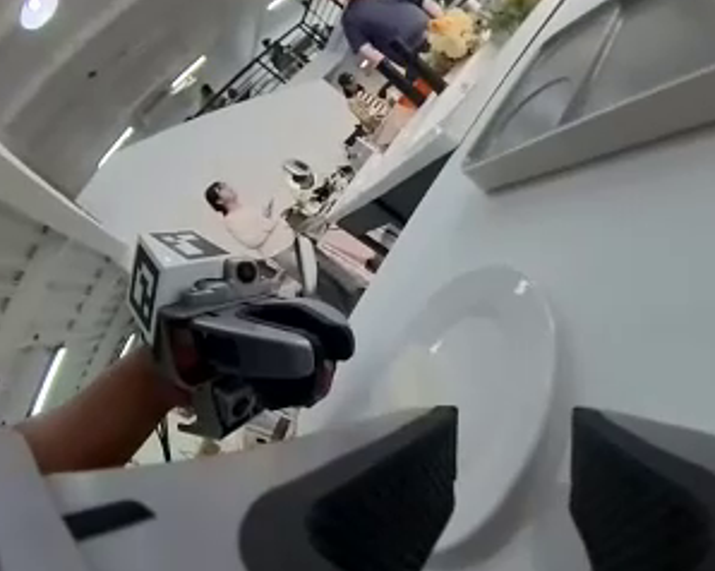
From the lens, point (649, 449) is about 6.0 centimeters away.
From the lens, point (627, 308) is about 11.2 centimeters away.
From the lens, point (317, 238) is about 245.1 centimeters away.
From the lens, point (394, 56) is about 81.8 centimeters away.
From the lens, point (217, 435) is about 30.2 centimeters away.
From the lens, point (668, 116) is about 10.9 centimeters away.
